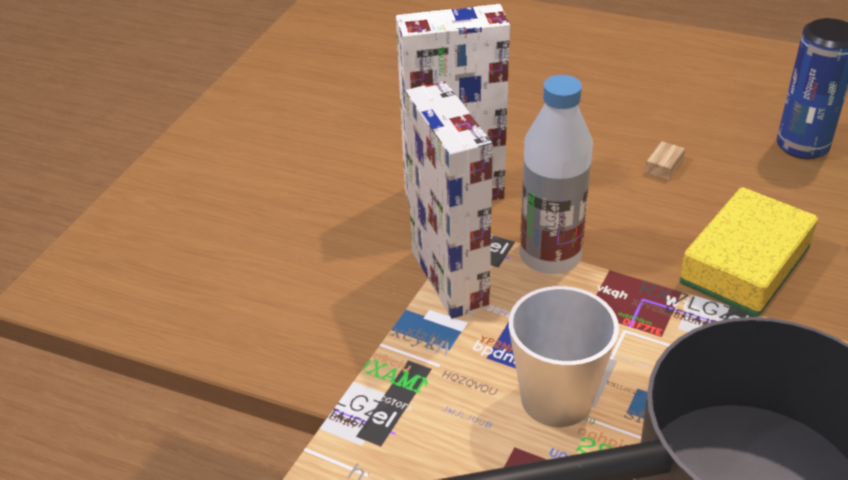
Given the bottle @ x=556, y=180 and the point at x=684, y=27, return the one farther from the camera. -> The point at x=684, y=27
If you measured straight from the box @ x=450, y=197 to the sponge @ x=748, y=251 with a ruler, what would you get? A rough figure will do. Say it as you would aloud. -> Twenty-seven centimetres
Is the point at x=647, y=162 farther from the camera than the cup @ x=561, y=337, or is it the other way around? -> The point at x=647, y=162
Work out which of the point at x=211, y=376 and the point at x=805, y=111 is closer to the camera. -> The point at x=211, y=376
